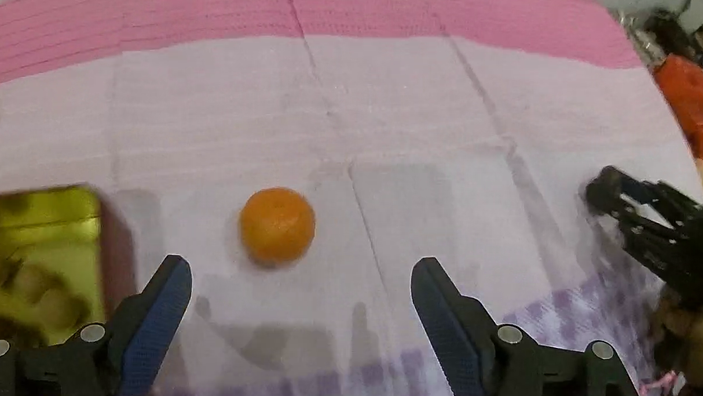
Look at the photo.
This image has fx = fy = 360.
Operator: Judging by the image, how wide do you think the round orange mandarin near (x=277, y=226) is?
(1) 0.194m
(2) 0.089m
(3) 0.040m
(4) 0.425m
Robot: 3
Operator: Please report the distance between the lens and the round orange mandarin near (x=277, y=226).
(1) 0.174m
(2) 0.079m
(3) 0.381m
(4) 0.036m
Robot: 1
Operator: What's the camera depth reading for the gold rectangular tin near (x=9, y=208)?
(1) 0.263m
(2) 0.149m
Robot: 2
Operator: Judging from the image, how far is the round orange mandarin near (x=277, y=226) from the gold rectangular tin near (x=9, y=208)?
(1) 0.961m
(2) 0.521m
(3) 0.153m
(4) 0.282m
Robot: 3
